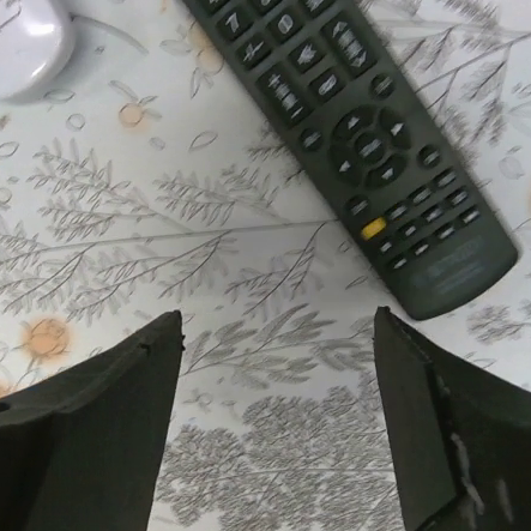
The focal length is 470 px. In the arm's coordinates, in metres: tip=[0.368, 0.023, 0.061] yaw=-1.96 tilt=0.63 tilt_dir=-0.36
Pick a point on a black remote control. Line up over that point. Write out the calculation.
Black remote control: pixel (342, 126)
Where the gripper would land: (282, 279)
Offset right in the picture: about 0.021 m
Offset up in the picture: about 0.060 m
Picture right, in the arm's axes = (cos(yaw), sin(yaw)) = (cos(-1.96), sin(-1.96)) = (-0.379, -0.925)
Picture up, in the arm's axes = (-sin(yaw), cos(yaw)) = (0.925, -0.379)
Move = offset right * picture right + offset up * picture up = 0.021 * (-0.379, -0.925) + 0.060 * (0.925, -0.379) = (0.048, -0.042) m
Goal = tip + move = (0.368, 0.023) + (0.048, -0.042) = (0.416, -0.019) m
Length of the move = sqrt(0.048^2 + (-0.042)^2) = 0.064 m
Lined up to begin with (within 0.02 m)? 0.064 >= 0.02, so no
